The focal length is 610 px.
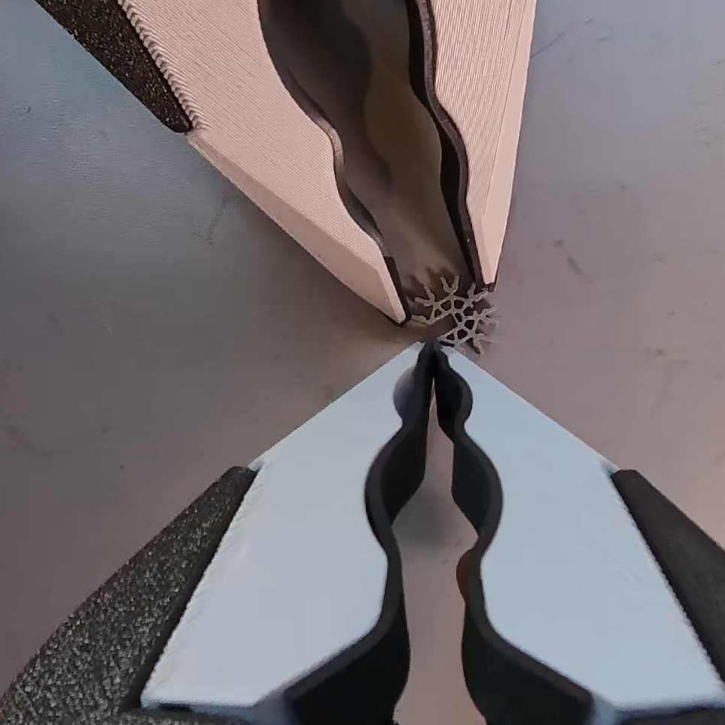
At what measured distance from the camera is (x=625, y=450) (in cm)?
15.2

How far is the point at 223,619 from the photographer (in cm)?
7.3

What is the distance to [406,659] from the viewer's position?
0.260 feet

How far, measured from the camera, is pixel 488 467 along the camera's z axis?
95 millimetres

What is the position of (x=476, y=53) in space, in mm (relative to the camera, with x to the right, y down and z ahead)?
(23, -58, 119)

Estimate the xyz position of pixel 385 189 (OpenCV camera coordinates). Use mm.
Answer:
(8, -45, 166)

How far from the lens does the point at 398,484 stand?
103 mm

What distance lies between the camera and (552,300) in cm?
15.8

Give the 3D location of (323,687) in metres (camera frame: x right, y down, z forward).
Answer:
(-0.004, 0.036, 0.064)

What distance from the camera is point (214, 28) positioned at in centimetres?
11.2

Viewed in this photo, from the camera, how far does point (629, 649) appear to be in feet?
0.21

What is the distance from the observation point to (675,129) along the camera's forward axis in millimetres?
159
